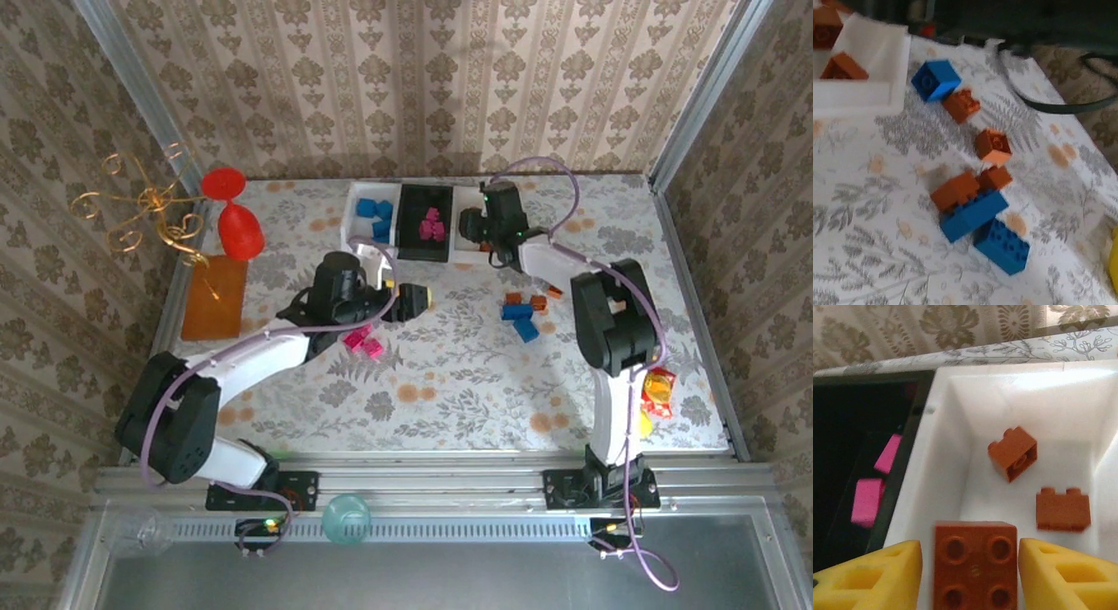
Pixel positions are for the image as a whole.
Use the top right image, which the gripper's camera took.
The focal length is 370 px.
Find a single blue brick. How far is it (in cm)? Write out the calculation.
Location: (935, 79)
Edge pixels: (917, 92), (953, 67)
Span in the image = √((953 − 917)² + (92 − 67)²) = 44 px
Real span ≈ 4.8 cm
Distance from the camera = focal length × real span ÷ span in the image = 370 × 4.8 ÷ 44 = 40.4 cm
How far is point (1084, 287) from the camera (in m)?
0.41
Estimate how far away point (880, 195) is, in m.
0.31
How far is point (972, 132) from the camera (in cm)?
43.2
